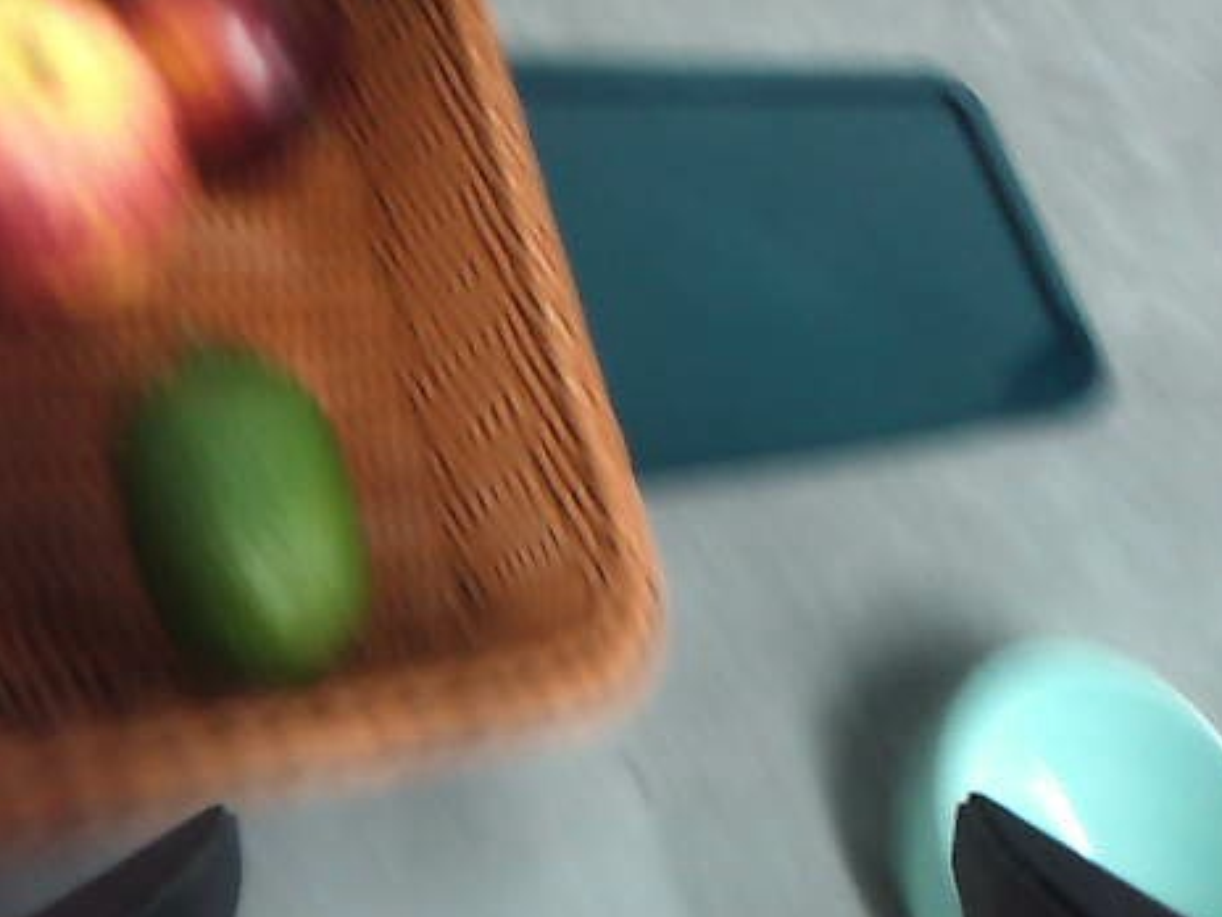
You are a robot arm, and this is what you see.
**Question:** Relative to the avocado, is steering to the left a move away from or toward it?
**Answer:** Toward.

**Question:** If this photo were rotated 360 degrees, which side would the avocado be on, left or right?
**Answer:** Left.

